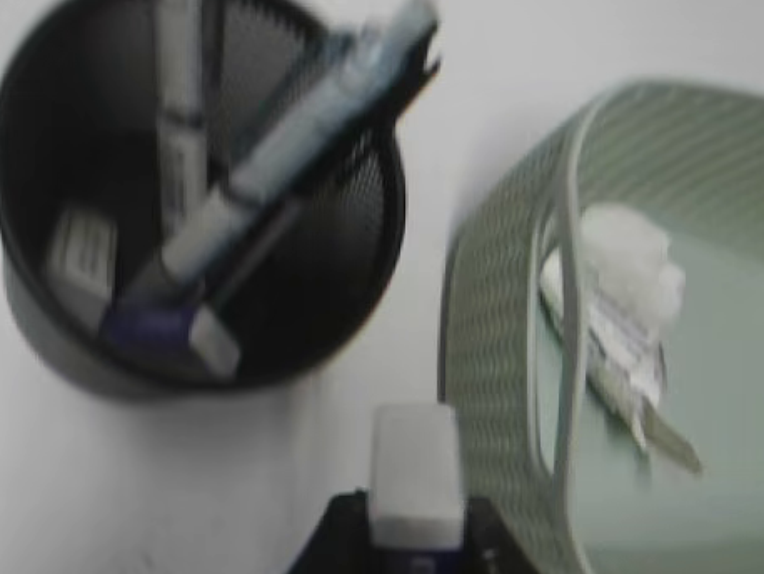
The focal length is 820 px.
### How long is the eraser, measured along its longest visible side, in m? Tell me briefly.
About 0.020 m.

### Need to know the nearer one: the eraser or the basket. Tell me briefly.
The eraser is the nearer one.

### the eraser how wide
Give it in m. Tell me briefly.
I'd estimate 0.012 m.

